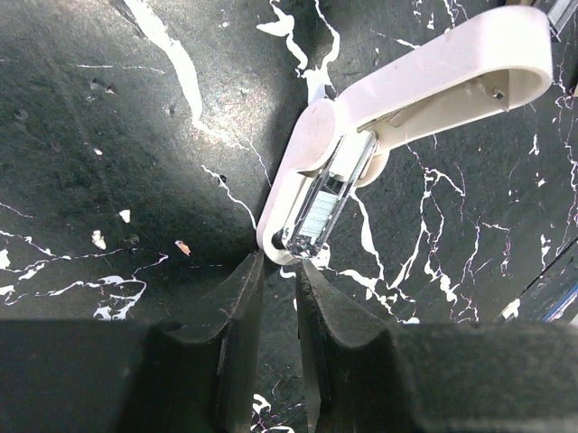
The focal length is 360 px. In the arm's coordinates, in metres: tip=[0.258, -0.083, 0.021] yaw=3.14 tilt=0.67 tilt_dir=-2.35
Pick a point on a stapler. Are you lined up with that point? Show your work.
Stapler: pixel (486, 68)
Going straight down, the gripper lands at: (278, 263)
Offset right in the picture ≈ 0.021 m
Offset up in the picture ≈ 0.077 m
Picture right, in the arm's axes = (cos(yaw), sin(yaw)) = (cos(3.14), sin(3.14)) = (-1.000, 0.002)
Picture up, in the arm's axes = (-sin(yaw), cos(yaw)) = (-0.002, -1.000)
Move = offset right × picture right + offset up × picture up = 0.021 × (-1.000, 0.002) + 0.077 × (-0.002, -1.000) = (-0.021, -0.077) m
Target = tip + move = (0.258, -0.083) + (-0.021, -0.077) = (0.237, -0.160) m
Length of the move = √((-0.021)² + (-0.077)²) = 0.080 m
Lined up (within 0.02 m)? 0.080 ≥ 0.02, so no
